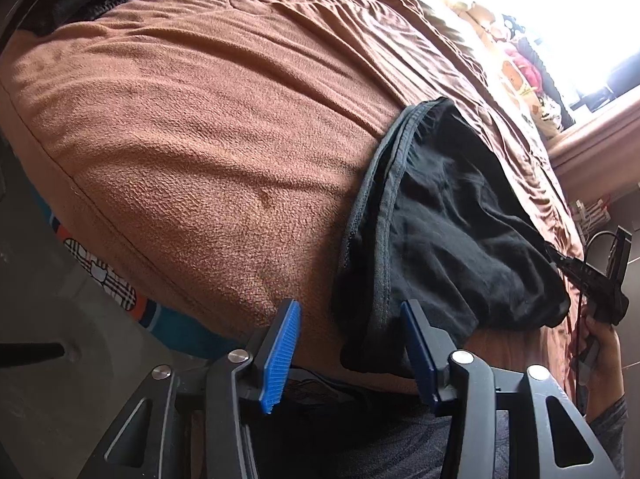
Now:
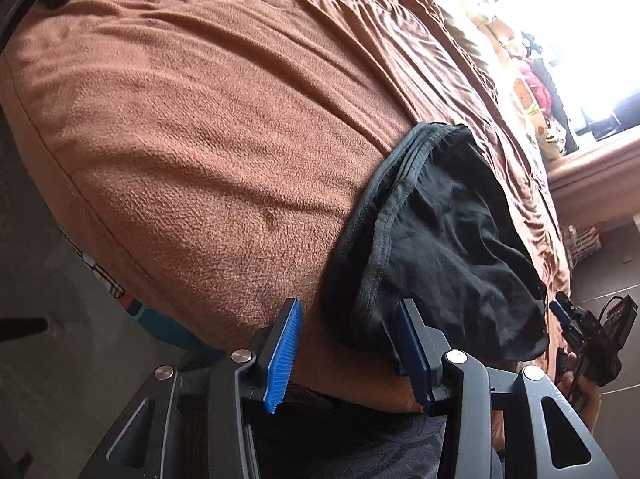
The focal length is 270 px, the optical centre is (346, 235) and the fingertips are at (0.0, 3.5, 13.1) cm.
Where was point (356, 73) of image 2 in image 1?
[340, 66]
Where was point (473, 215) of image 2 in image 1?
[471, 187]
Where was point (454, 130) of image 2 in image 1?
[436, 104]
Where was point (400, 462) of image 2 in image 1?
[427, 444]
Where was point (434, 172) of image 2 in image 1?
[423, 150]
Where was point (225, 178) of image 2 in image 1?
[218, 162]
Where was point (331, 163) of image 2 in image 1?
[322, 146]
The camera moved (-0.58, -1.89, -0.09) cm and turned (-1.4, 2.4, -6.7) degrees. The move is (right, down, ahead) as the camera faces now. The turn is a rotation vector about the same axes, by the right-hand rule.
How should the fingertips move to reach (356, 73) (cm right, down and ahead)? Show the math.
In image 1: (340, 66)
Lens distortion: too large to triangulate
Depth by eye: about 23.4 cm
Right of the camera: about 1.0 cm
Down from the camera: about -16.2 cm
Offset = (right, down, depth) - fingertips = (1.0, -16.2, 23.4) - (0.0, 3.5, 13.1) = (1.0, -19.7, 10.3) cm
Between the fingers? no
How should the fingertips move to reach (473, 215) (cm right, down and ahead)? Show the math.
In image 1: (471, 187)
Lens distortion: small
With the camera's turn undone = (471, 187) rotated by (1.4, -2.4, 6.7) degrees = (463, 195)
Parallax in y = 195 - 215 = -20 px
Pixels from centre = 195 - 235 = -40 px
Depth = (focal length * move down - pixels from centre * move ahead) / parallax = (270 * (-1.89) - (-40) * (-0.09)) / (-20) = (-510.3 - 3.6) / (-20) = -513.9 / (-20) = 25.7 cm
Right of the camera: about 13.1 cm
Down from the camera: about -2.1 cm
Offset = (right, down, depth) - fingertips = (13.1, -2.1, 25.7) - (0.0, 3.5, 13.1) = (13.1, -5.6, 12.6) cm
Between the fingers? no
